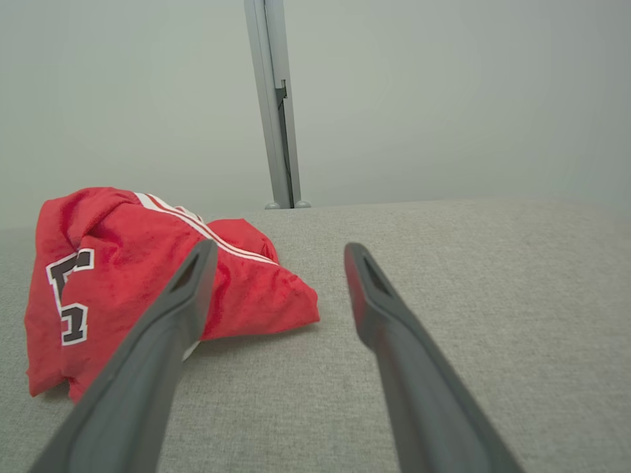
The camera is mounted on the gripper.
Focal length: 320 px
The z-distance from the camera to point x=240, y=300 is 20.2 cm.
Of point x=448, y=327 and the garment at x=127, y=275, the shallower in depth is the garment at x=127, y=275.
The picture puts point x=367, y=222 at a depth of 37.6 cm.
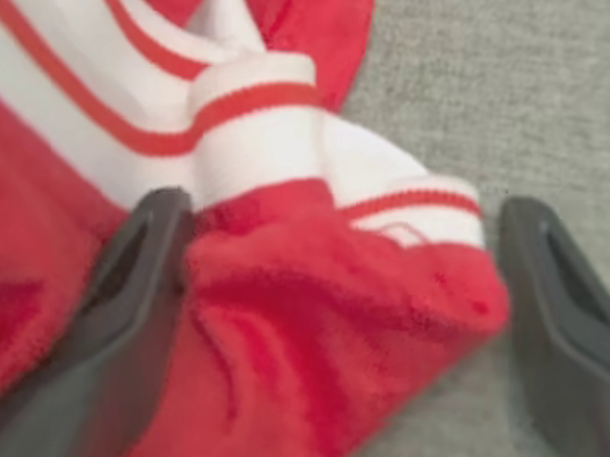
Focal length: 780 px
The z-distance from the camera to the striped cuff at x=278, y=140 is 9.8 cm.
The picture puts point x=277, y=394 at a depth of 8.9 cm.
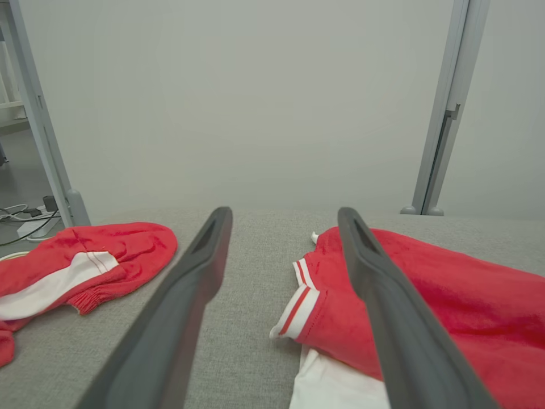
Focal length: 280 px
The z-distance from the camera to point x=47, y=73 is 69.5 cm.
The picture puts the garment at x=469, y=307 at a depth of 21.3 cm.
